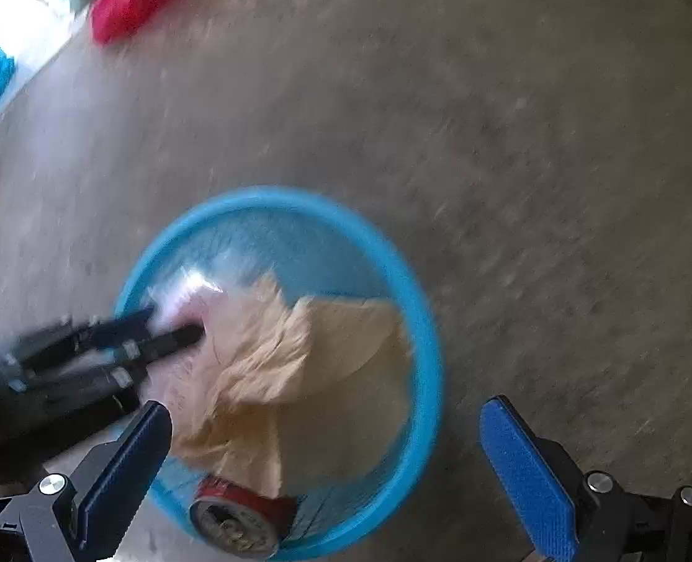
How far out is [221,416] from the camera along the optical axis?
0.670ft

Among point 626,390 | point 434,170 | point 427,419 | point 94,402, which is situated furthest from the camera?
point 434,170

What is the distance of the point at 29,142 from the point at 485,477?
4.427 feet

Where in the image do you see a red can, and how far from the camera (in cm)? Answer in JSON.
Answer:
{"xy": [241, 516], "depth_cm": 17.8}

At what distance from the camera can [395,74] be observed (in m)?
0.498

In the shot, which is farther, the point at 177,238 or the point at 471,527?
the point at 471,527

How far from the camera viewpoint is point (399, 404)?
235 mm

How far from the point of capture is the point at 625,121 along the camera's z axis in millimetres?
395

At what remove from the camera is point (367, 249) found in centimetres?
22.2

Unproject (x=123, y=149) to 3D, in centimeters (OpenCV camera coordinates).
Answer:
(-42.9, -26.5, 62.5)

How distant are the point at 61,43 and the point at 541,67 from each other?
5.139 feet

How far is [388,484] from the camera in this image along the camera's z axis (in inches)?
7.54

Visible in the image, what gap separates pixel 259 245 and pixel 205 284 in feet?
0.186

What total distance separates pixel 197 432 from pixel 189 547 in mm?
385

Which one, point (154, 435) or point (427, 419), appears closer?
point (154, 435)

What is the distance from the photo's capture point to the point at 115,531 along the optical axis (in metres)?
0.064

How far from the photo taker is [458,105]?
0.462m

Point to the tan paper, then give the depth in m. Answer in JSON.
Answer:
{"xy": [303, 361], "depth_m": 0.197}

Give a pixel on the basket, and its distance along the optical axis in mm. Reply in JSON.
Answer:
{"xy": [427, 336], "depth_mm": 199}

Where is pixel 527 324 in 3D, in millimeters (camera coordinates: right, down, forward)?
(200, 45, 385)
